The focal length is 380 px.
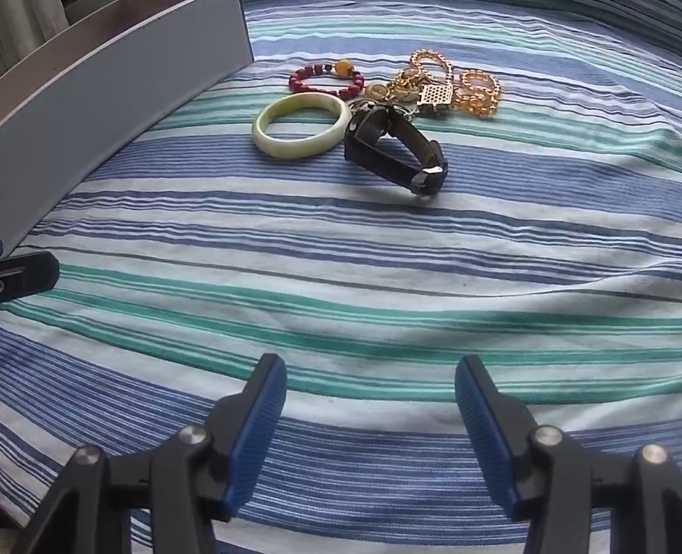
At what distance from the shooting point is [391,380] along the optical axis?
0.173 m

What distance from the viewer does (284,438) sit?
0.161m

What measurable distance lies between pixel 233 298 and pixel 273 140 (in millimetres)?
125

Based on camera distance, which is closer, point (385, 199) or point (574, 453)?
point (574, 453)

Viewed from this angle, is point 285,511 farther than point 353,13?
No

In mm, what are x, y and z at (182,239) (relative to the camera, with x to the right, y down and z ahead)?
(-104, -23, 233)

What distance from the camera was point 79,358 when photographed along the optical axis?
0.192 meters

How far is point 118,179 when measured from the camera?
0.915 feet

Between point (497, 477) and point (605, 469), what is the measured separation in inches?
1.04

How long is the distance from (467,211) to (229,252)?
14.8 cm

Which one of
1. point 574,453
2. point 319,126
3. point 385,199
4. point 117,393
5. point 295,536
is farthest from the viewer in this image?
point 319,126

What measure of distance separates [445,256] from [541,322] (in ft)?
0.212

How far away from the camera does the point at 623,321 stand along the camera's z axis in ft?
0.557

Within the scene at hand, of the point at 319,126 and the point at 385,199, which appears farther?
the point at 319,126

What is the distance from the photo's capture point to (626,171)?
0.760ft

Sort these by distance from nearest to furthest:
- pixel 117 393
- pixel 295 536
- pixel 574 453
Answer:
pixel 574 453, pixel 295 536, pixel 117 393

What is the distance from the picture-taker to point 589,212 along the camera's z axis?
21.3cm

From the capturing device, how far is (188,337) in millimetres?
194

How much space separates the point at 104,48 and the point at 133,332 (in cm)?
24.0

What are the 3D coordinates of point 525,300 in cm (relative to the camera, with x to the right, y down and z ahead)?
(9.7, 1.3, 18.2)

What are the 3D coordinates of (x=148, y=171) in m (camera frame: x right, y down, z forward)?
(-0.162, -0.086, 0.278)

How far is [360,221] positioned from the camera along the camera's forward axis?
0.227 metres

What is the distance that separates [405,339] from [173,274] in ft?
0.470
